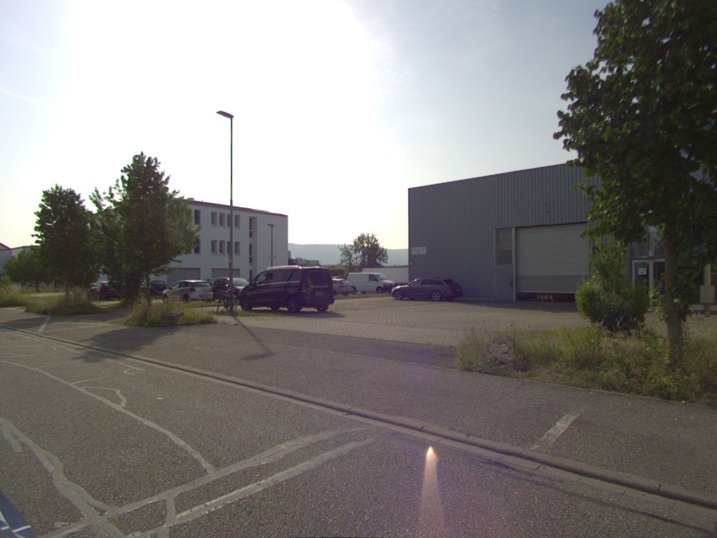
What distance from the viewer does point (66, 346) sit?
35.1ft

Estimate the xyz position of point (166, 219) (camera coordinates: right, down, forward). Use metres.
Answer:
(-7.33, -1.83, 16.83)

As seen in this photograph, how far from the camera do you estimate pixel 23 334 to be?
45.4 feet

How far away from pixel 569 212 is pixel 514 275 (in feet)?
15.3

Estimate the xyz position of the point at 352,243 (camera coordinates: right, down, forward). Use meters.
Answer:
(-1.12, -4.14, 74.26)

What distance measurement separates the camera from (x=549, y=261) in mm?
26884

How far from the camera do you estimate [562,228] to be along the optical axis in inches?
1041

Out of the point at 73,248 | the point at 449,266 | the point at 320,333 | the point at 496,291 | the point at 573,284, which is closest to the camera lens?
the point at 320,333

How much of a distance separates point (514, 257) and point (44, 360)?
25.0 meters

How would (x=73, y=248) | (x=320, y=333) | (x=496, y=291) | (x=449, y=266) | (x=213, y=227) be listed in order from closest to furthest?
(x=320, y=333) < (x=73, y=248) < (x=496, y=291) < (x=449, y=266) < (x=213, y=227)

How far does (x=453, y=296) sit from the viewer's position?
91.2 ft

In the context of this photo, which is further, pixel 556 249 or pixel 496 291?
pixel 496 291

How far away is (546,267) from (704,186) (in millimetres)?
22501

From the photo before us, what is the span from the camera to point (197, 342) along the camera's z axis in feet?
35.1

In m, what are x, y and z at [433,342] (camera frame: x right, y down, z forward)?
(1.64, 1.57, 9.91)

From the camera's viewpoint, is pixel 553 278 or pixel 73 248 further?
pixel 553 278

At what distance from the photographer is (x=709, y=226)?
5.73 m

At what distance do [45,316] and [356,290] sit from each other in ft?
84.0

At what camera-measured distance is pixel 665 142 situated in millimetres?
6685

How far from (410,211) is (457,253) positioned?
4845 mm

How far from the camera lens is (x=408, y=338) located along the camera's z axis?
10.7m

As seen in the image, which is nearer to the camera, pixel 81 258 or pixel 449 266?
pixel 81 258

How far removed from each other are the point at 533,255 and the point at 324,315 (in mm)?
15431
